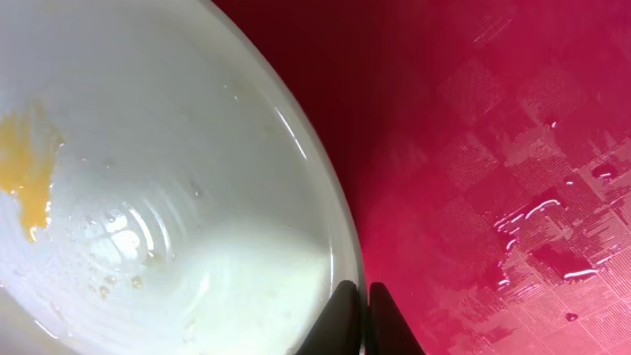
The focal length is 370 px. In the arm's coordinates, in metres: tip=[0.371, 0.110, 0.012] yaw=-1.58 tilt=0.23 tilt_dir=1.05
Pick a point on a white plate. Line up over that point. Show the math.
White plate: at (196, 183)
Going straight down, the gripper lands at: (371, 262)
Gap right in the picture ≈ -0.049 m
Gap up in the picture ≈ 0.025 m
Picture right, in the arm's axes = (cos(yaw), sin(yaw)) = (cos(-1.58), sin(-1.58)) = (-0.009, -1.000)
Picture up, in the arm's axes = (-sin(yaw), cos(yaw)) = (1.000, -0.009)
Move = gap right × picture right + gap up × picture up = -0.049 × (-0.009, -1.000) + 0.025 × (1.000, -0.009) = (0.025, 0.049) m
Goal = tip + move = (0.371, 0.110) + (0.025, 0.049) = (0.396, 0.159) m
Length of the move = √(0.025² + 0.049²) = 0.055 m
Lined up to begin with (within 0.02 m)? 0.055 ≥ 0.02, so no
